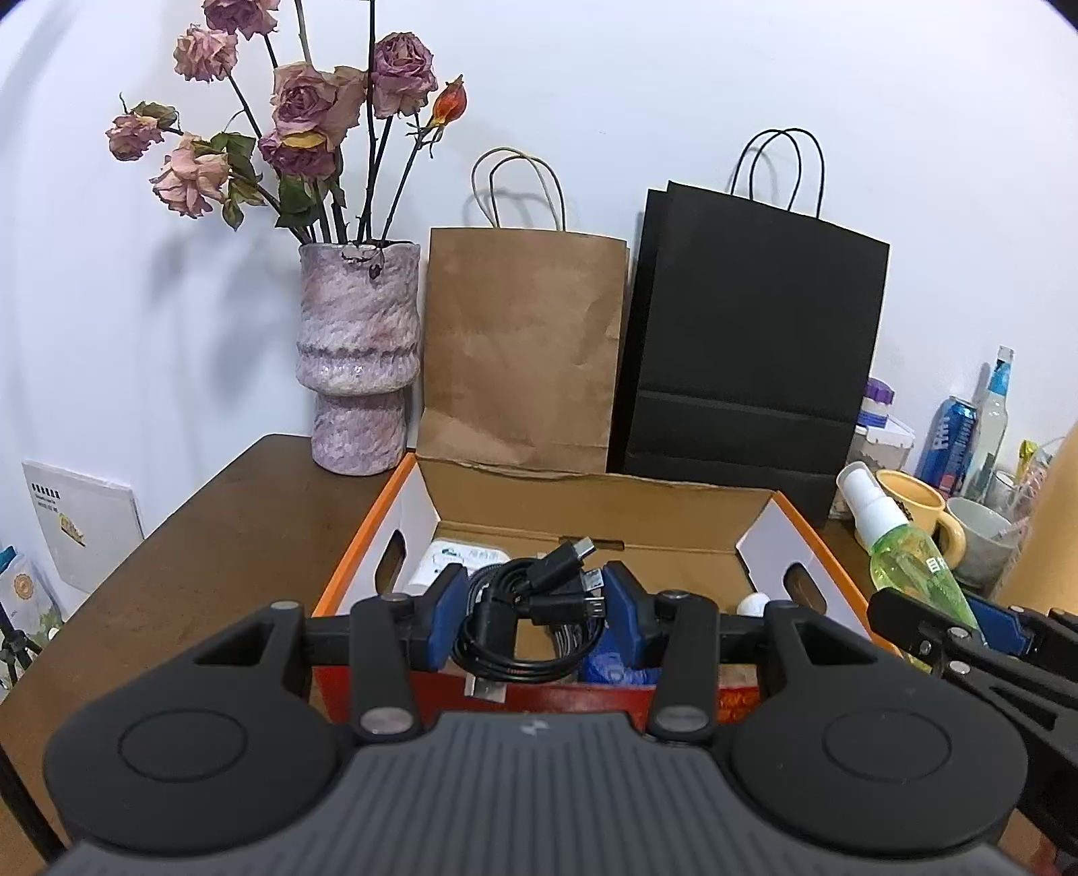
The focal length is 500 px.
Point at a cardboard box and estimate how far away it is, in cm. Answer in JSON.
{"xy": [720, 542], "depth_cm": 44.7}
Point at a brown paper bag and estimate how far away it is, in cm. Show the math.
Position in the image: (522, 305)
Endpoints: (427, 299), (620, 319)
Span in pixels = √((620 - 427)² + (319 - 299)²) = 194 px
Real span ≈ 20.6 cm
Depth = focal length · real span / span in pixels = 500 · 20.6 / 194 = 53.1 cm
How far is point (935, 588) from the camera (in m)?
0.14
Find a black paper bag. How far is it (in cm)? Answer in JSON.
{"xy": [754, 308], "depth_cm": 43.6}
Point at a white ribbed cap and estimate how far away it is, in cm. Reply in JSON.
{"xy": [877, 512], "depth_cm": 17.9}
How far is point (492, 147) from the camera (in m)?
0.48
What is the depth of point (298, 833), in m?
0.04
